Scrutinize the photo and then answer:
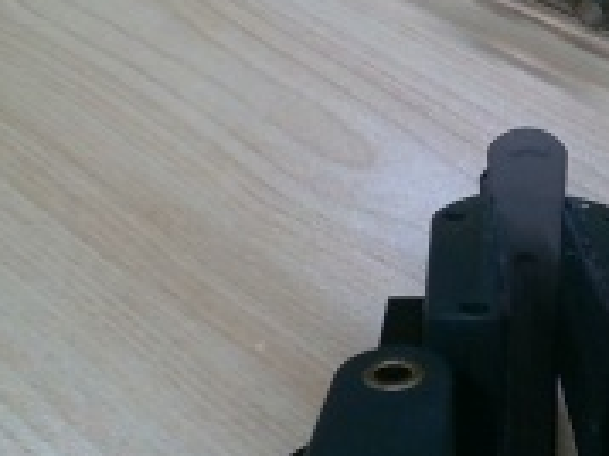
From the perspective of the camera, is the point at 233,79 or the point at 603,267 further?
the point at 233,79

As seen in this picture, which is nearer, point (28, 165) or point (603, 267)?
point (603, 267)

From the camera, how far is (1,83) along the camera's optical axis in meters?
0.177

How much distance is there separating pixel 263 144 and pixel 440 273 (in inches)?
3.06

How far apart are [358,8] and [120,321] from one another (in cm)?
8.4

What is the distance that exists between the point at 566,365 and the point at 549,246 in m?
0.015

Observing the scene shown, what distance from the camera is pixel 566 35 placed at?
14.9cm

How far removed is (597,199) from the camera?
0.126m

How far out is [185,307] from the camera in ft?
0.441

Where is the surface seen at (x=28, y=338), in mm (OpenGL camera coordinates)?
(-45, -19, -139)

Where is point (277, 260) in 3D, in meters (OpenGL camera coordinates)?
(-0.004, -0.006, -0.135)

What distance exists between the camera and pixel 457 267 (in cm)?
8.1

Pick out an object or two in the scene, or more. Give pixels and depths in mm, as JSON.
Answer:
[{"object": "thin dark strip", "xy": [525, 168], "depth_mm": 87}]

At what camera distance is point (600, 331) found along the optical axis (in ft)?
0.237

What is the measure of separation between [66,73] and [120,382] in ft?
0.253

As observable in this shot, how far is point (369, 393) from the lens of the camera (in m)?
0.067

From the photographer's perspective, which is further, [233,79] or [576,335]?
[233,79]

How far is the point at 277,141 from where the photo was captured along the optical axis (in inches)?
5.94
